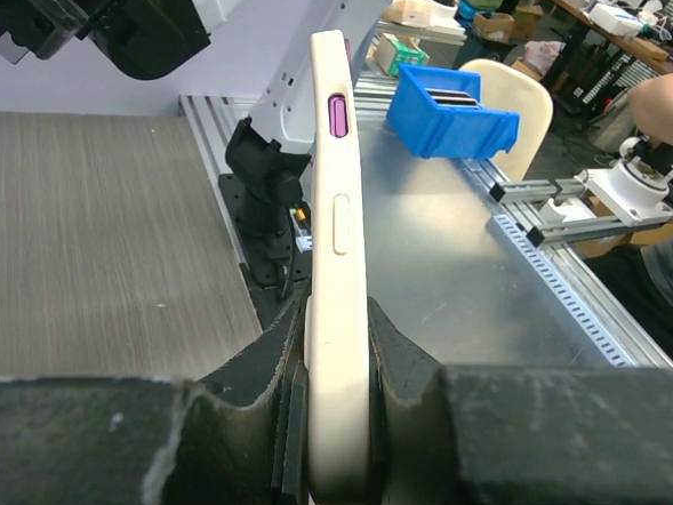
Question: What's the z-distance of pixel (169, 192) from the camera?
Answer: approximately 597 mm

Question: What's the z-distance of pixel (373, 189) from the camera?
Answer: approximately 737 mm

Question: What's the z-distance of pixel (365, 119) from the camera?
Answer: approximately 886 mm

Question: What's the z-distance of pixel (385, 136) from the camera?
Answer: approximately 864 mm

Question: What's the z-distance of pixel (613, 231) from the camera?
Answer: approximately 849 mm

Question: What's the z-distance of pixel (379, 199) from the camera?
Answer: approximately 723 mm

